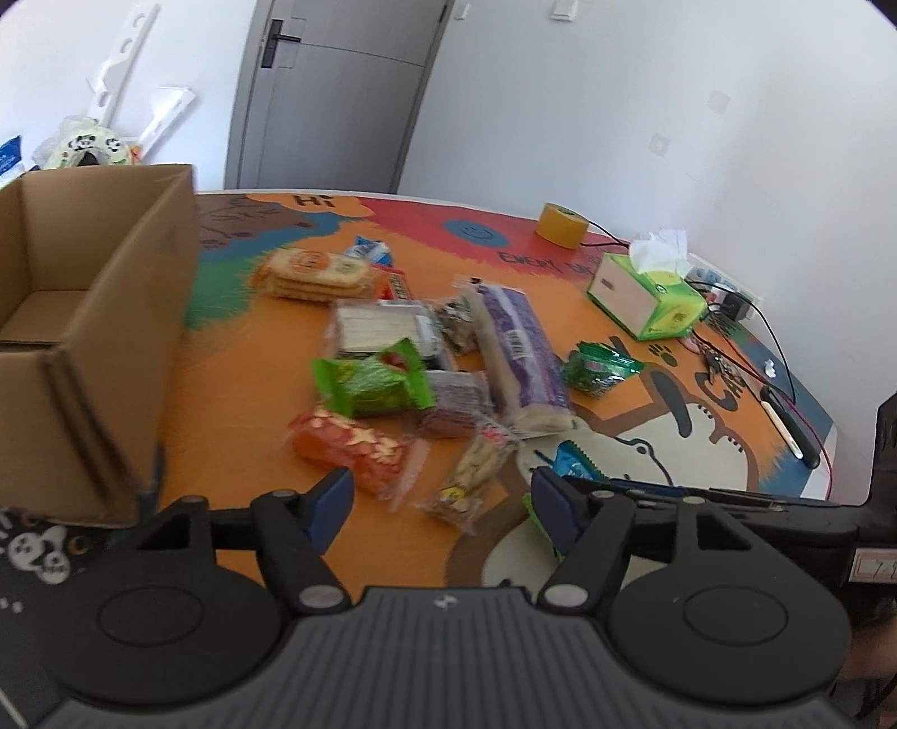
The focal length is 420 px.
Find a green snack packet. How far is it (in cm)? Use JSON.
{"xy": [381, 383], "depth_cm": 21.5}
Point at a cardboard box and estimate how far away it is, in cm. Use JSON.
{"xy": [655, 304], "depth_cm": 39.3}
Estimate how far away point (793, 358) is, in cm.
62.0
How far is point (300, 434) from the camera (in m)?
0.186
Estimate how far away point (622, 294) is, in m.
0.428
